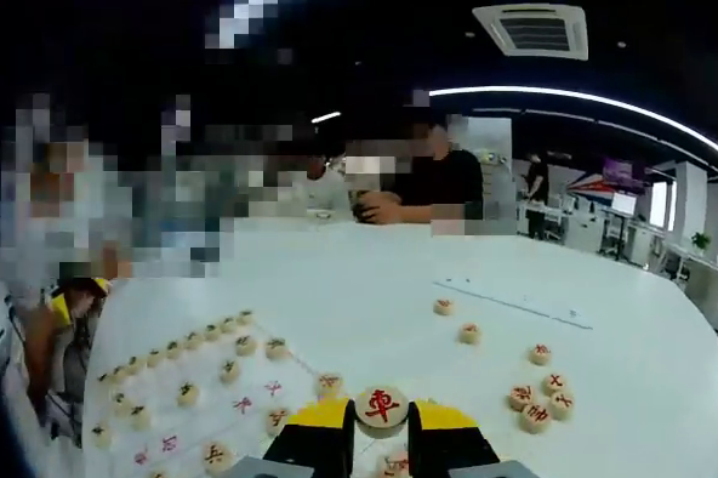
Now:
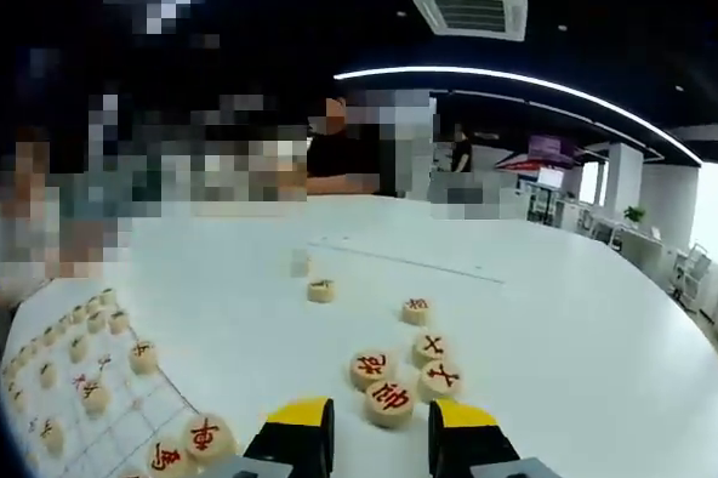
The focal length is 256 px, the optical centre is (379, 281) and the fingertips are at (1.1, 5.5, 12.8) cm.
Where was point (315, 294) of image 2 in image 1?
[466, 337]
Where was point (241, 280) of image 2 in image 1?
[393, 317]
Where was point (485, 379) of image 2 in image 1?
[594, 417]
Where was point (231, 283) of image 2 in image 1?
[384, 319]
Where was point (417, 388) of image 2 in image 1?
[549, 408]
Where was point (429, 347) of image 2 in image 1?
[554, 382]
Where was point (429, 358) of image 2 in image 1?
[555, 390]
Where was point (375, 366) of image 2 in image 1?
[525, 394]
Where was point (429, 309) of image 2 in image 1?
[550, 354]
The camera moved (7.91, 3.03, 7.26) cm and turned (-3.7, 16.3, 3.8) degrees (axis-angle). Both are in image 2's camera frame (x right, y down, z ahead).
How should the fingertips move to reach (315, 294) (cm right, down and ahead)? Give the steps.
In image 1: (466, 337)
Lens distortion: too large to triangulate
Estimated depth ≈ 22.1 cm
Right of the camera = (x − centre x) × depth ÷ focal length = (315 − 379) × 22.1 ÷ 256 = -5.5 cm
Down from the camera = (y − centre y) × depth ÷ focal length = (294 − 281) × 22.1 ÷ 256 = 1.1 cm
From the fingertips = (right, down, depth) − fingertips = (-5.5, 1.1, 22.1) − (1.1, 5.5, 12.8) = (-6.6, -4.4, 9.3) cm
Between the fingers? no
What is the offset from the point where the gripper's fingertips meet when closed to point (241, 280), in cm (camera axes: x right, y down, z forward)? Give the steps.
In image 1: (393, 317)
Lens distortion: too large to triangulate
Estimated depth ≈ 25.4 cm
Right of the camera ≈ -15.2 cm
Down from the camera ≈ 0.0 cm
From the fingertips = (right, down, depth) − fingertips = (-15.2, 0.0, 25.4) − (1.1, 5.5, 12.8) = (-16.3, -5.5, 12.6) cm
Between the fingers? no
